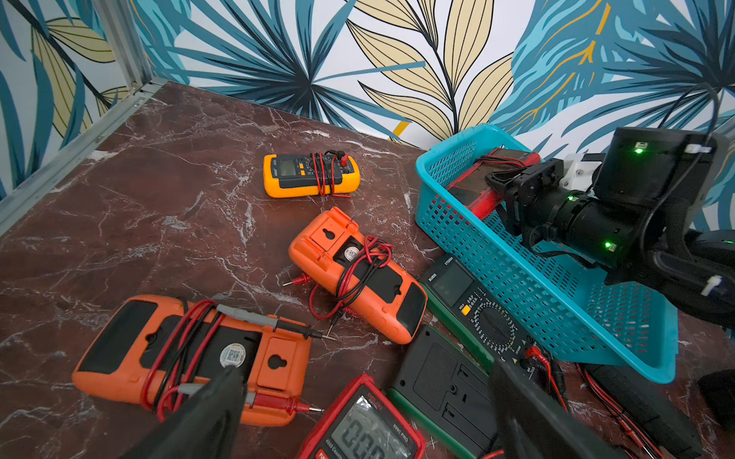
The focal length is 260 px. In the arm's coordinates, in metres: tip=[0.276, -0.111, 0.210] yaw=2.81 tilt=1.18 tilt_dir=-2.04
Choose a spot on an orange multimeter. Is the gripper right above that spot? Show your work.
Orange multimeter: at (389, 303)
Where the gripper would land: (300, 423)
Gap right in the picture ~ 0.076 m
Gap up in the picture ~ 0.101 m
Picture right, in the arm's axes = (cos(yaw), sin(yaw)) = (cos(2.81), sin(2.81)) = (-0.946, 0.326)
Picture up, in the arm's axes = (-sin(yaw), cos(yaw)) = (-0.326, -0.946)
Move = gap right * picture right + gap up * picture up = 0.076 * (-0.946, 0.326) + 0.101 * (-0.326, -0.946) = (-0.105, -0.071) m
New position = tip + move = (0.276, -0.111) + (-0.105, -0.071) = (0.171, -0.182) m
Length of the move = sqrt((-0.105)**2 + (-0.071)**2) = 0.127 m
Lined up (within 0.02 m)? 0.127 >= 0.02, so no
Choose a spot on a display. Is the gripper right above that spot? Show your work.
Display: at (363, 437)
Where the gripper would land: (300, 423)
Gap right in the picture ~ 0.047 m
Gap up in the picture ~ -0.011 m
Picture right, in the arm's axes = (cos(yaw), sin(yaw)) = (cos(2.81), sin(2.81)) = (-0.946, 0.326)
Picture up, in the arm's axes = (-sin(yaw), cos(yaw)) = (-0.326, -0.946)
Move = gap right * picture right + gap up * picture up = 0.047 * (-0.946, 0.326) + (-0.011) * (-0.326, -0.946) = (-0.041, 0.026) m
New position = tip + move = (0.276, -0.111) + (-0.041, 0.026) = (0.235, -0.085) m
Length of the move = sqrt((-0.041)**2 + 0.026**2) = 0.049 m
Lined up (within 0.02 m)? 0.049 >= 0.02, so no
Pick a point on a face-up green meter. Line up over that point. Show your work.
Face-up green meter: at (463, 305)
Where the gripper would land: (300, 423)
Gap right in the picture ~ 0.187 m
Gap up in the picture ~ 0.119 m
Picture right, in the arm's axes = (cos(yaw), sin(yaw)) = (cos(2.81), sin(2.81)) = (-0.946, 0.326)
Picture up, in the arm's axes = (-sin(yaw), cos(yaw)) = (-0.326, -0.946)
Move = gap right * picture right + gap up * picture up = 0.187 * (-0.946, 0.326) + 0.119 * (-0.326, -0.946) = (-0.216, -0.052) m
New position = tip + move = (0.276, -0.111) + (-0.216, -0.052) = (0.060, -0.163) m
Length of the move = sqrt((-0.216)**2 + (-0.052)**2) = 0.222 m
Lined up before the move (within 0.02 m)? 0.222 >= 0.02, so no
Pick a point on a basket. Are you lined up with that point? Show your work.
Basket: at (593, 322)
Where the gripper would land: (300, 423)
Gap right in the picture ~ 0.279 m
Gap up in the picture ~ 0.078 m
Picture right, in the arm's axes = (cos(yaw), sin(yaw)) = (cos(2.81), sin(2.81)) = (-0.946, 0.326)
Picture up, in the arm's axes = (-sin(yaw), cos(yaw)) = (-0.326, -0.946)
Move = gap right * picture right + gap up * picture up = 0.279 * (-0.946, 0.326) + 0.078 * (-0.326, -0.946) = (-0.289, 0.017) m
New position = tip + move = (0.276, -0.111) + (-0.289, 0.017) = (-0.013, -0.094) m
Length of the move = sqrt((-0.289)**2 + 0.017**2) = 0.289 m
Lined up (within 0.02 m)? 0.289 >= 0.02, so no
